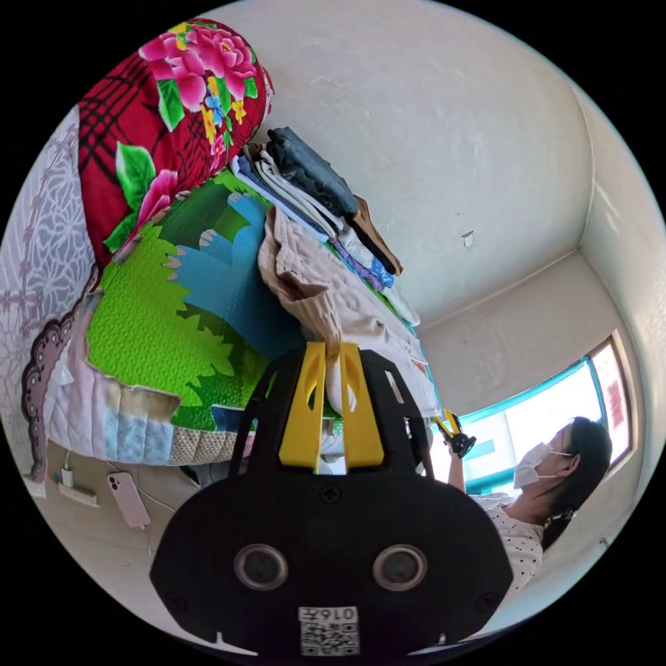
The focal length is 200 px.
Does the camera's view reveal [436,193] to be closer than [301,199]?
No

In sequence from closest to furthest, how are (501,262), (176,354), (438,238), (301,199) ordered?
(176,354)
(301,199)
(438,238)
(501,262)

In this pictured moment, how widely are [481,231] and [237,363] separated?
169.2 centimetres

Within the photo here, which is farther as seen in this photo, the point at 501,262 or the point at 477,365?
the point at 477,365

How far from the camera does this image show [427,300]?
177.0cm

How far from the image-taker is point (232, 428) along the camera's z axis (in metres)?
0.199

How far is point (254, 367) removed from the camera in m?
0.238

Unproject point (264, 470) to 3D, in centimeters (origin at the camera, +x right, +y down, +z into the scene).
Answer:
(-2.3, 4.4, 5.4)

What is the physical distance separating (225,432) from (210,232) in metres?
0.290

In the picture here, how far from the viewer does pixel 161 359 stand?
0.473 feet

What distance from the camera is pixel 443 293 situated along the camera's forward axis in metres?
1.692

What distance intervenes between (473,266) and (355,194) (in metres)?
1.237

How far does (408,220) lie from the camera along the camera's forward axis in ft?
3.354

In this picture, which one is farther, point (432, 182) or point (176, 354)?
point (432, 182)

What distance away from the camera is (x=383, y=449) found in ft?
0.211

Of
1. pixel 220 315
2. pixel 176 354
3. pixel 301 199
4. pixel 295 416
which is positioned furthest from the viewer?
pixel 301 199

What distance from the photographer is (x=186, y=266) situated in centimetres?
19.4

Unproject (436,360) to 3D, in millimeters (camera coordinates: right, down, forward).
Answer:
(1175, 246, 2078)

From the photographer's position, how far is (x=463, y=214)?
3.165 ft

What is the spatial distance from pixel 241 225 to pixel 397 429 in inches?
16.43

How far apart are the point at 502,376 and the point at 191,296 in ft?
7.815

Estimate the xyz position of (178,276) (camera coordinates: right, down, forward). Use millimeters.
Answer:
(-184, -74, 182)

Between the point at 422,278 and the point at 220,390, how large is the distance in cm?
164.9
